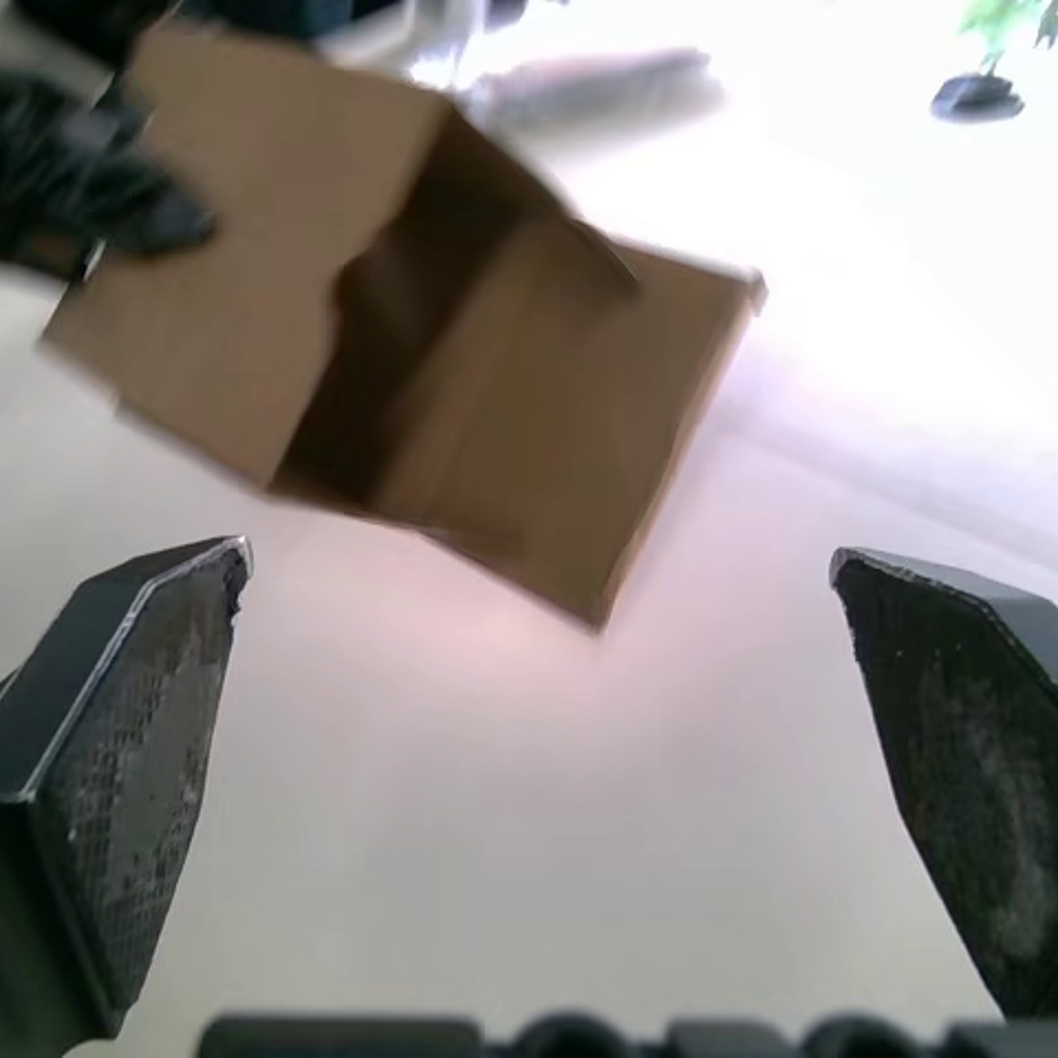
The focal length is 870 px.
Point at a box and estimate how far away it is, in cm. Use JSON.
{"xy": [576, 347], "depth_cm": 25.4}
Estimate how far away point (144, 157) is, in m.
0.229
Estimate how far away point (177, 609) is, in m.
0.082
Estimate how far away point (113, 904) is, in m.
0.068
